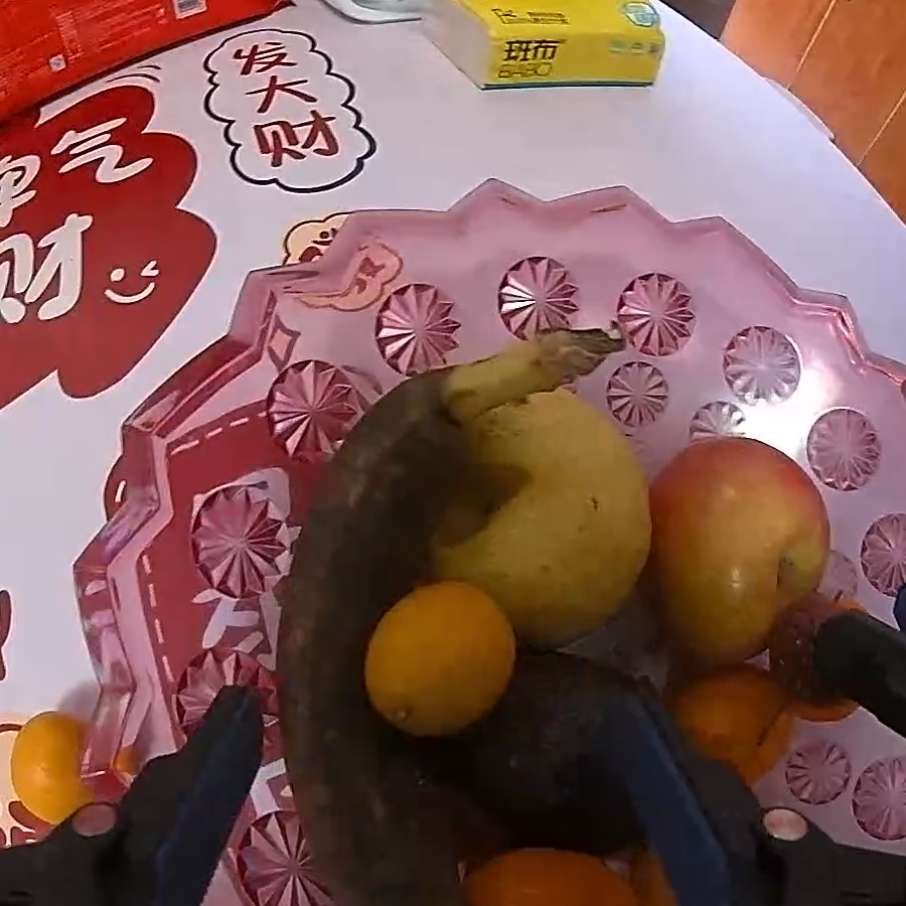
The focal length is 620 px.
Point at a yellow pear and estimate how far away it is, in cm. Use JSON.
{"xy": [558, 512], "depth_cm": 13.9}
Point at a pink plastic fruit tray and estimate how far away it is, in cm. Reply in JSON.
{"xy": [789, 341], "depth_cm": 18.7}
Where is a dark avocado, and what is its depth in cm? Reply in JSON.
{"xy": [558, 764], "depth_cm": 13.4}
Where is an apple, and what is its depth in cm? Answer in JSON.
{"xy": [739, 553], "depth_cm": 14.8}
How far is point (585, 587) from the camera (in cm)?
14.2
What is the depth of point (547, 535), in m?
0.139
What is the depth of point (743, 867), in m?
0.066
